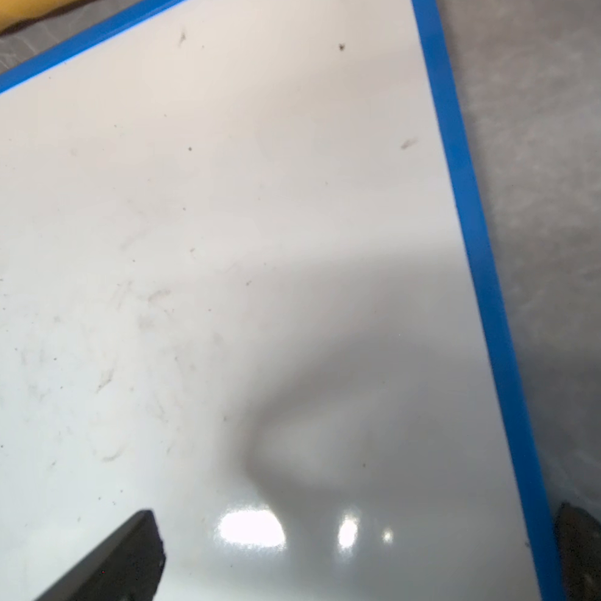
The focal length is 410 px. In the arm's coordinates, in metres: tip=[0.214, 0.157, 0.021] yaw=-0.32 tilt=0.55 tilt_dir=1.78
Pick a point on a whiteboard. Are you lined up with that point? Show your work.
Whiteboard: pixel (131, 286)
Where the gripper would land: (377, 505)
Offset right in the picture ≈ -0.081 m
Offset up in the picture ≈ 0.054 m
Picture right, in the arm's axes = (cos(yaw), sin(yaw)) = (cos(-0.32), sin(-0.32)) = (0.949, -0.315)
Picture up, in the arm's axes = (-sin(yaw), cos(yaw)) = (0.315, 0.949)
Move = offset right × picture right + offset up × picture up = -0.081 × (0.949, -0.315) + 0.054 × (0.315, 0.949) = (-0.060, 0.077) m
Target = tip + move = (0.214, 0.157) + (-0.060, 0.077) = (0.154, 0.234) m
Length of the move = √((-0.060)² + 0.077²) = 0.098 m
Lined up (within 0.02 m)? 0.098 ≥ 0.02, so no
